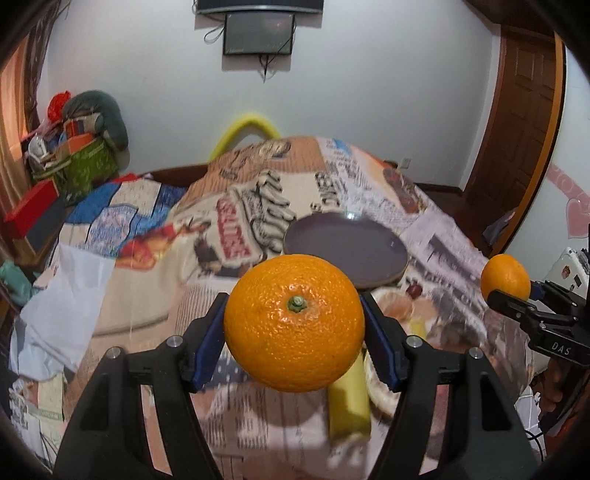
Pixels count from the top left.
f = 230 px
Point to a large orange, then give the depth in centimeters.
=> column 294, row 323, 8.0 centimeters
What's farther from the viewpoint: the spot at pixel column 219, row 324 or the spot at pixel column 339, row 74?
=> spot at pixel column 339, row 74
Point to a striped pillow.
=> Not found.
